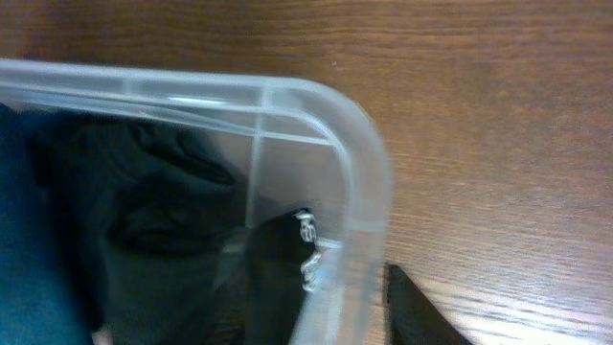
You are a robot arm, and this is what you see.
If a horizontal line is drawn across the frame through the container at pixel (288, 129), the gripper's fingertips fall below it.
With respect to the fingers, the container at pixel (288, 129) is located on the left.
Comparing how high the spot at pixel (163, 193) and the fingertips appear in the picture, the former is higher.
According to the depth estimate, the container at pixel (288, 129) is 218mm from the camera.
